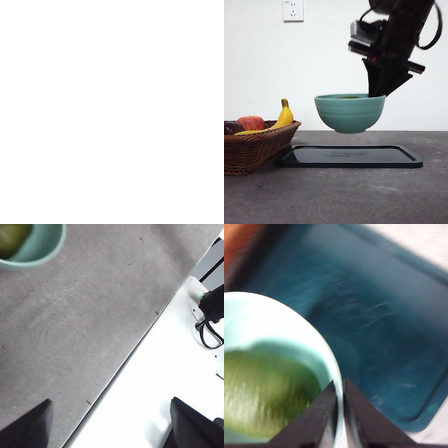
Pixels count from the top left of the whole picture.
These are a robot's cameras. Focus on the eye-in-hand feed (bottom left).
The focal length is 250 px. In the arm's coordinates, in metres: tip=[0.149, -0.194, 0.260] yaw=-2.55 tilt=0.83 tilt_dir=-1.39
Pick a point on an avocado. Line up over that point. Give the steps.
Avocado: pixel (3, 230)
Spot straight below the gripper: (37, 432)
Offset right in the picture ≈ -0.078 m
Offset up in the picture ≈ 0.232 m
Picture right, in the arm's axes = (cos(yaw), sin(yaw)) = (cos(-2.55), sin(-2.55)) = (-0.830, -0.558)
Picture up, in the arm's axes = (-sin(yaw), cos(yaw)) = (0.558, -0.830)
Move = offset right · picture right + offset up · picture up = -0.078 · (-0.830, -0.558) + 0.232 · (0.558, -0.830) = (0.194, -0.149) m
New position = tip + move = (0.149, -0.194) + (0.194, -0.149) = (0.343, -0.343) m
Distance to move = √(0.194² + (-0.149)²) = 0.245 m
Lined up before moving (within 0.02 m)? 0.245 ≥ 0.02, so no
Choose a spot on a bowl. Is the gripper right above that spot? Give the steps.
Bowl: pixel (38, 246)
Spot straight below the gripper: (37, 432)
Offset right in the picture ≈ -0.033 m
Offset up in the picture ≈ 0.244 m
Picture right, in the arm's axes = (cos(yaw), sin(yaw)) = (cos(-2.55), sin(-2.55)) = (-0.830, -0.558)
Picture up, in the arm's axes = (-sin(yaw), cos(yaw)) = (0.558, -0.830)
Move = offset right · picture right + offset up · picture up = -0.033 · (-0.830, -0.558) + 0.244 · (0.558, -0.830) = (0.164, -0.184) m
New position = tip + move = (0.149, -0.194) + (0.164, -0.184) = (0.313, -0.378) m
Distance to move = √(0.164² + (-0.184)²) = 0.246 m
Lined up (within 0.02 m)? 0.246 ≥ 0.02, so no
